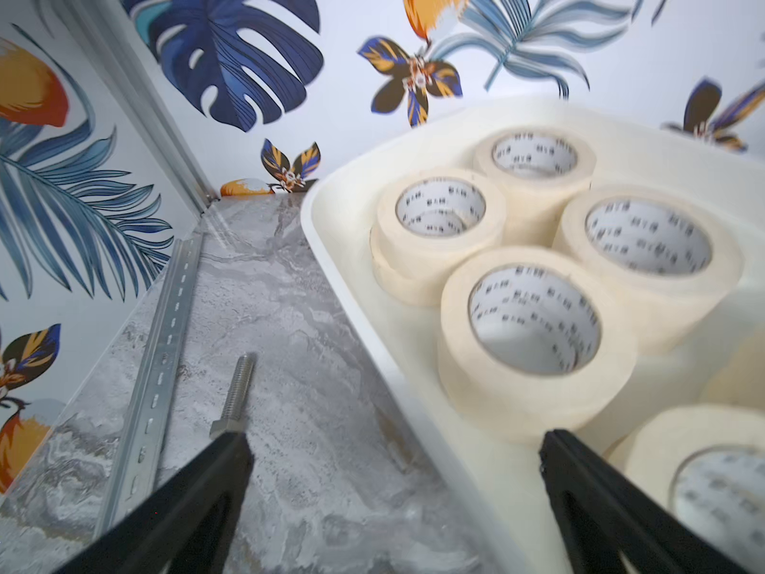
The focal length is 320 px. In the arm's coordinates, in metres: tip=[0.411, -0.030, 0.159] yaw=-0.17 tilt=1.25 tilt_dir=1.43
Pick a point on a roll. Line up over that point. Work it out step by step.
Roll: pixel (655, 248)
Going straight down, the gripper lands at: (415, 531)
Offset right in the image ≈ 0.186 m
Offset up in the image ≈ 0.146 m
Image right, in the arm's axes = (cos(yaw), sin(yaw)) = (cos(-0.17), sin(-0.17)) = (0.986, -0.169)
Image up, in the arm's axes = (-sin(yaw), cos(yaw)) = (0.169, 0.986)
Move = offset right × image right + offset up × image up = 0.186 × (0.986, -0.169) + 0.146 × (0.169, 0.986) = (0.208, 0.113) m
New position = tip + move = (0.411, -0.030) + (0.208, 0.113) = (0.619, 0.083) m
Length of the move = √(0.208² + 0.113²) = 0.237 m
Lined up before moving (within 0.02 m)? 0.237 ≥ 0.02, so no
